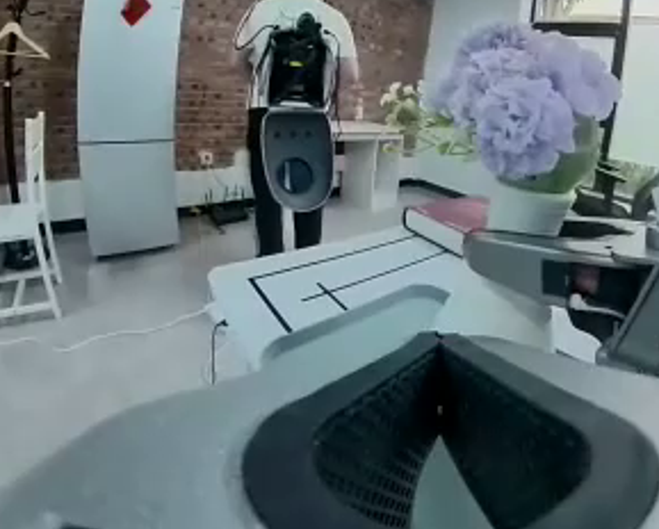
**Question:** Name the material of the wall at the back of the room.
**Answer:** Brick

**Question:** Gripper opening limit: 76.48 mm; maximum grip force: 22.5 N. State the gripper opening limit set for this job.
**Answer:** 76.48 mm

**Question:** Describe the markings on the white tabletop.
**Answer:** It has straight black lines, including two that cross each other.

**Question:** Guess how far the person located at (270, 210) is from the lens. (in cm) Answer in JSON.
**Answer:** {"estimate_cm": 165}

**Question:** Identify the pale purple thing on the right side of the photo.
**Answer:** A bunch of flowers

**Question:** Tell me how far into the scene point (555, 322) sits, measured from the camera. (in cm) Answer in JSON.
**Answer:** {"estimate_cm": 39}

